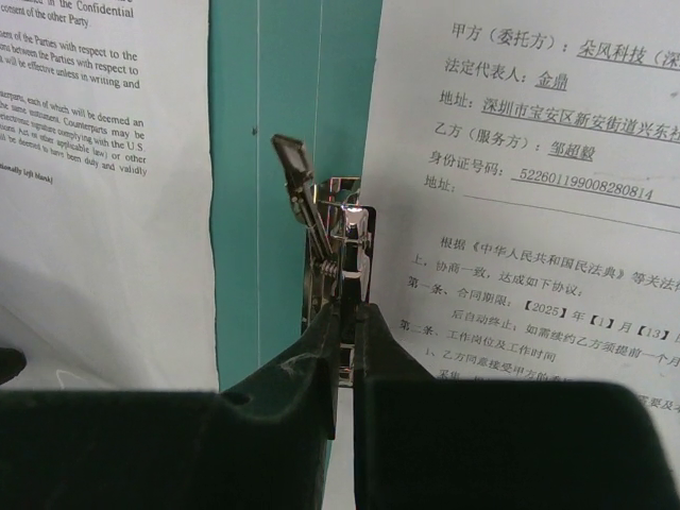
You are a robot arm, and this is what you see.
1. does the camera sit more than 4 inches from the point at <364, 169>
yes
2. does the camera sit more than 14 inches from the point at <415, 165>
no
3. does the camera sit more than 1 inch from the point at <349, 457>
yes
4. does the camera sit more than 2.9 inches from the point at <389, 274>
yes
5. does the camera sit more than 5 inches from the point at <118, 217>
yes
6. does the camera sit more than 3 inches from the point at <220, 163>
yes
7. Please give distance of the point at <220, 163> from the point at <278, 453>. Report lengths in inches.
5.2
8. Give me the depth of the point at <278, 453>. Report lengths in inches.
2.0
